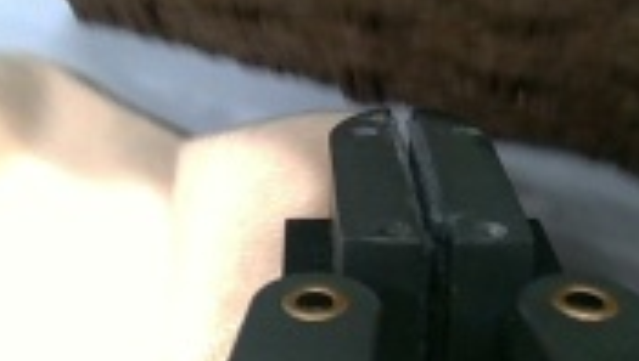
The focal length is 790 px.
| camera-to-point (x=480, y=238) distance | 8 cm |
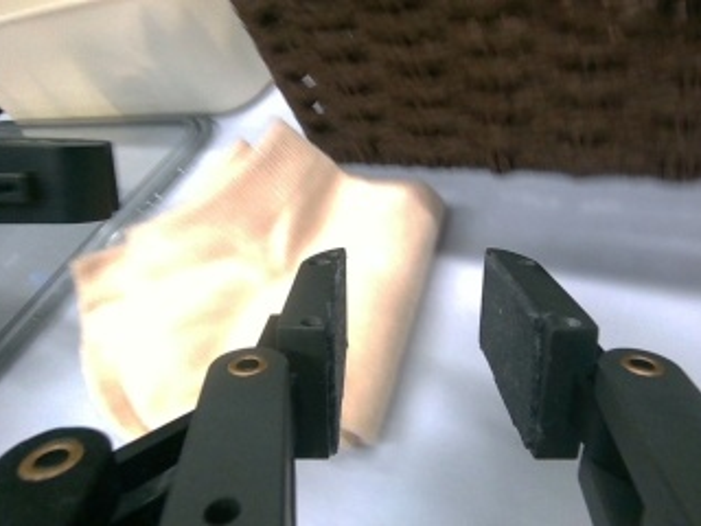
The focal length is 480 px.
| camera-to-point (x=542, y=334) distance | 7 cm |
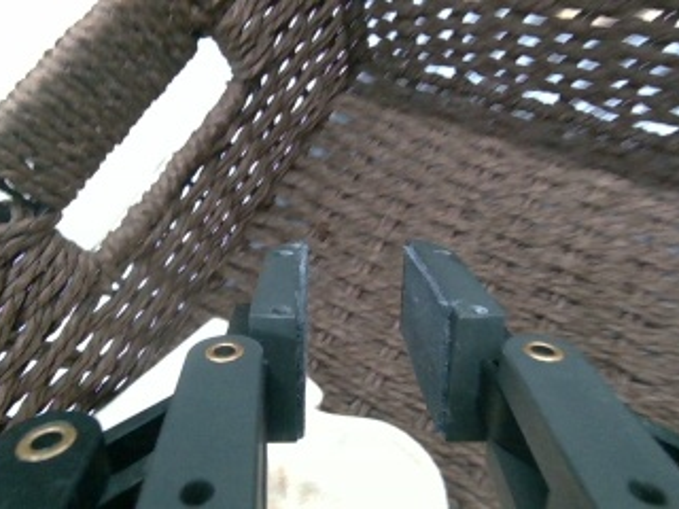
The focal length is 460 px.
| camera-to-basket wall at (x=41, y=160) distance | 11 cm |
